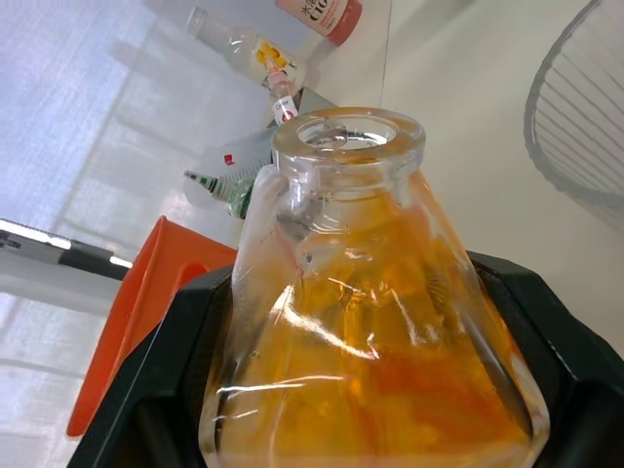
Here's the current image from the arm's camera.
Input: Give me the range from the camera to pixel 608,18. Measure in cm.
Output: 10
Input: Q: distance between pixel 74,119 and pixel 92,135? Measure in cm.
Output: 4
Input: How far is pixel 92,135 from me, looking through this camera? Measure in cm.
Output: 72
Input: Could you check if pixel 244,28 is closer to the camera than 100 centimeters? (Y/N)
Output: Y
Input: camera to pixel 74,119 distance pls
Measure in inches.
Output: 28
